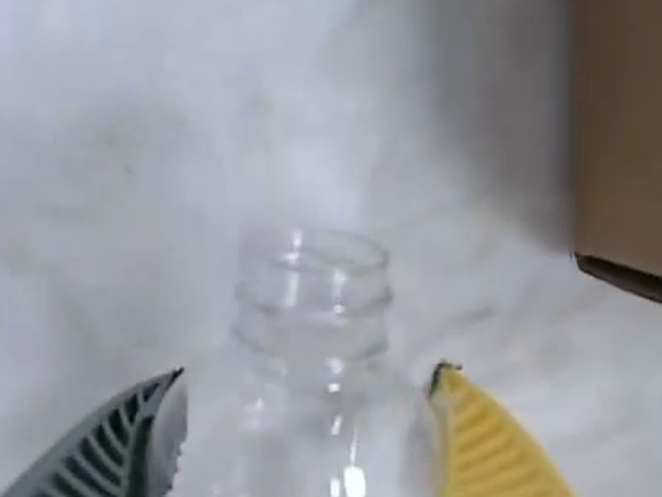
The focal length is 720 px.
I'd like the distance from the camera to point (x=159, y=230). Report lengths in centimetres. Answer in a sentence.
=> It's roughly 14.1 cm from the lens.
Looking at this photo, what's the depth of point (x=377, y=228) in centimetres? Answer in a sentence.
=> Point (x=377, y=228) sits about 14.9 cm away.
I'd like the distance from the camera to point (x=249, y=183). Report lengths in centimetres. Tell me briefly.
=> Estimated at 14.4 cm.
What's the camera's distance to point (x=593, y=422) in centimetres? Tell me briefly.
=> Looks like 16.1 cm.
Would you say point (x=257, y=80) sits under 6 cm away from the camera? Write 1 for yes and 0 for no.
=> 0
Estimate the distance that separates point (x=159, y=230) and point (x=491, y=215). Report lengths in centimetres. Tell me briefly.
=> 6.8 cm
So how far is point (x=257, y=80) from point (x=377, y=228) in centimetres? Tell me briefly.
=> About 3.8 cm apart.
I'd like the distance from the camera to point (x=595, y=290). Report lengths in centimetres. Tell me briefly.
=> Maybe 16.0 cm.
